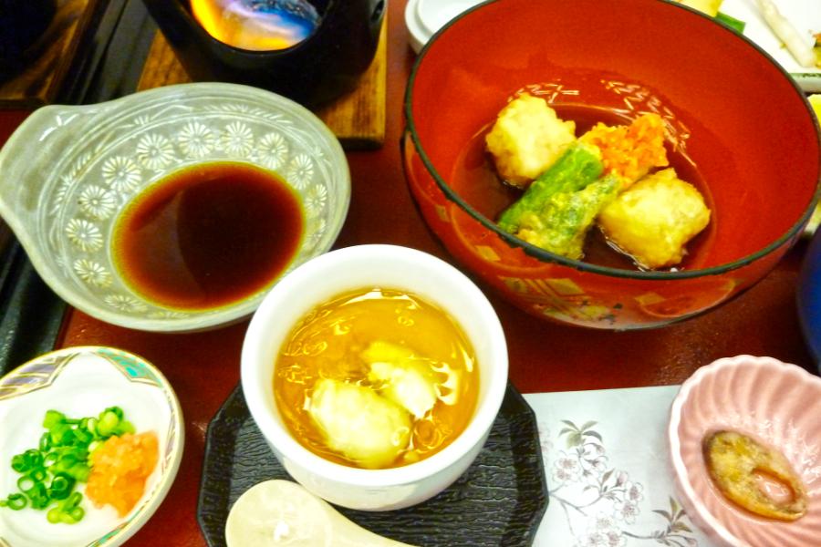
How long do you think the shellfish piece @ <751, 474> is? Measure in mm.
39 millimetres
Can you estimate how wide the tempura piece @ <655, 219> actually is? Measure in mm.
35 millimetres
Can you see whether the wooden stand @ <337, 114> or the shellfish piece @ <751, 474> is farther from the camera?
the wooden stand
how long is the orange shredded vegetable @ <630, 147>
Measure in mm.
30 millimetres
